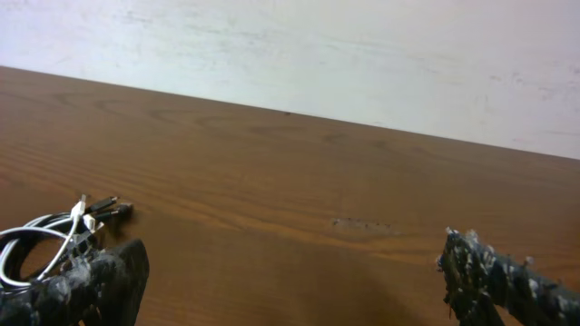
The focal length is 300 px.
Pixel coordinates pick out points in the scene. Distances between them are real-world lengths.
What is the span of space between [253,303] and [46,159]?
1.140 feet

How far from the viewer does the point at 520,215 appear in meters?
0.40

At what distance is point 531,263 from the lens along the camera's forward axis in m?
0.33

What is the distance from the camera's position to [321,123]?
57.8cm

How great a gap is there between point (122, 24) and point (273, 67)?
0.30 m

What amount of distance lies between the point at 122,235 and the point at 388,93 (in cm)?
48.3

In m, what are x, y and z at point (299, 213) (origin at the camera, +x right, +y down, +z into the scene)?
(0.011, 0.061, 0.355)

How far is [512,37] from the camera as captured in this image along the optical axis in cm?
48.2

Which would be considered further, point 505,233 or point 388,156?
point 388,156

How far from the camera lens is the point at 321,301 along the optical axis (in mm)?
262

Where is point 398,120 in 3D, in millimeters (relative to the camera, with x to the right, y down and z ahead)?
(211, -84, 577)

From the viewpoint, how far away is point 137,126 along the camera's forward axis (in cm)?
48.6

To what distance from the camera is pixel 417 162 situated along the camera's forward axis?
490 mm

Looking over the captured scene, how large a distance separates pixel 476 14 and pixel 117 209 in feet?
1.92

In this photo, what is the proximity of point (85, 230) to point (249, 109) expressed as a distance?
15.12 inches

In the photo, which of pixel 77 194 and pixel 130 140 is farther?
pixel 130 140

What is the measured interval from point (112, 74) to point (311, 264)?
1.932 ft

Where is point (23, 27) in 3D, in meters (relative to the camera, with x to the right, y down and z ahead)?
(-0.551, -0.279, 0.599)

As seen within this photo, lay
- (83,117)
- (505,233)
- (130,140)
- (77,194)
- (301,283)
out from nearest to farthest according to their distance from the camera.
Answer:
(301,283) → (77,194) → (505,233) → (130,140) → (83,117)

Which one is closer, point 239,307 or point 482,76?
point 239,307

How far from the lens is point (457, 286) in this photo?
0.09 metres

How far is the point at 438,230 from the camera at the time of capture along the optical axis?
0.36m

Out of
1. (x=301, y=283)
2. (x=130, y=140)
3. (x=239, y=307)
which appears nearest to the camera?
(x=239, y=307)
